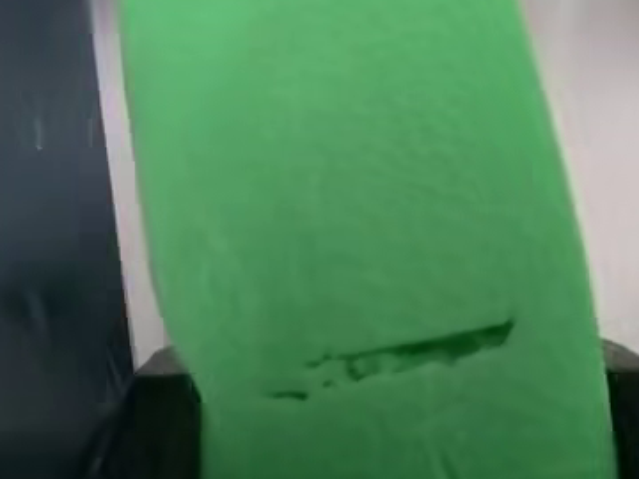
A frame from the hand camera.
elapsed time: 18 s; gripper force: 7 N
> From this vantage point, how far off is the green rectangular foam block seen at (362, 307) in centimetres?
6.7 centimeters
> How far away does the spot at pixel (201, 300) sit from the point where this was shot in centimetres?
7.1 centimeters
> Looking at this photo, what's the depth of the spot at pixel (288, 18) in centimetres?
7.3 centimeters
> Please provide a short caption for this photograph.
A close view of a green object with a dark, uneven mark.
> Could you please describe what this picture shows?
The picture shows a large green object with a dark, broken mark across its lower part, with black parts at the lower left and right edges and pale and dark areas behind it.
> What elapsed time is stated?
18 s
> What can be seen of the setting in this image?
The background consists of a pale surface and a dark area along the left side.
